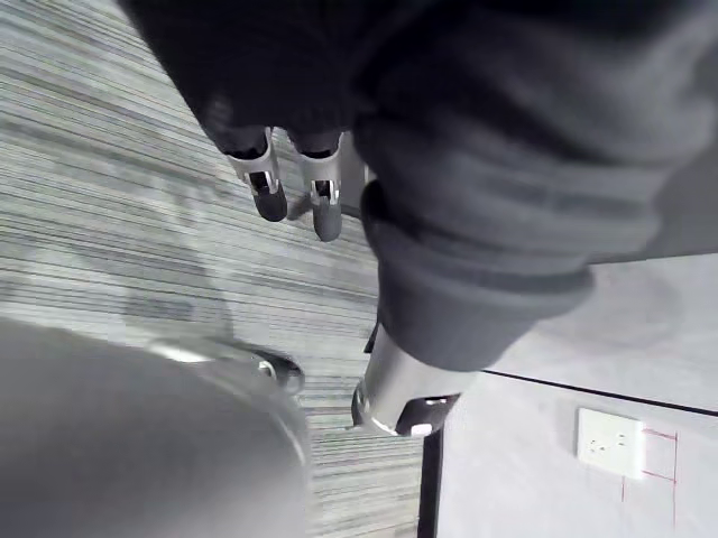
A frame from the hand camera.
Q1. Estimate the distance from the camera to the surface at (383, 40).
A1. 46mm

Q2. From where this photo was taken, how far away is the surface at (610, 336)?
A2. 511mm

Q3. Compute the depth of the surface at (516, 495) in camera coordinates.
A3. 590mm

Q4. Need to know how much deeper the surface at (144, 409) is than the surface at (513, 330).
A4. 41mm

